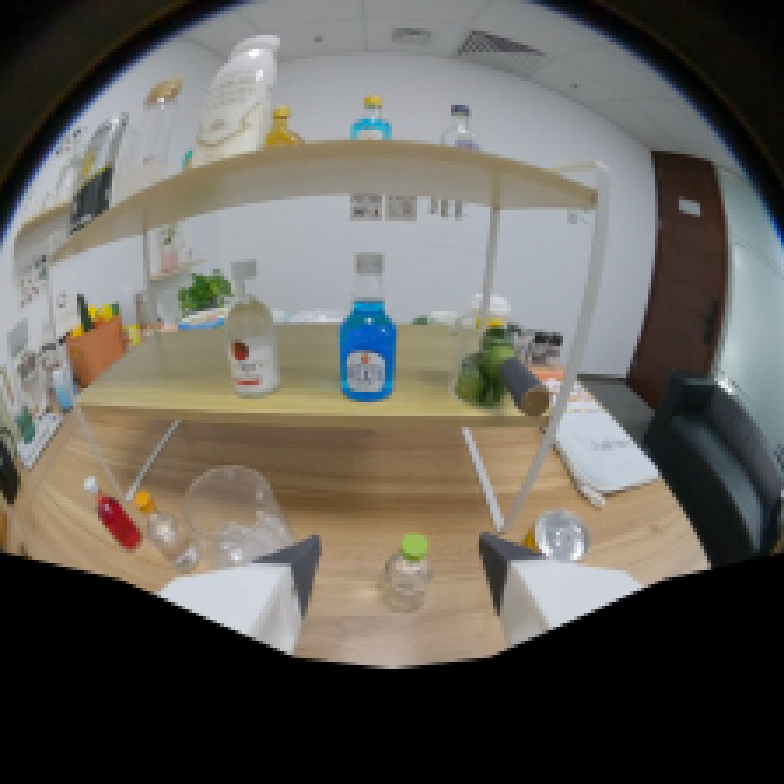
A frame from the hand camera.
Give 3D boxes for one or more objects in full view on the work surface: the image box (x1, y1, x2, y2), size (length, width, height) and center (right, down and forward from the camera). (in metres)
- small jar with green lid: [382, 532, 430, 612], [0.030, 0.028, 0.098], [0.011, 0.147, 0.199] m

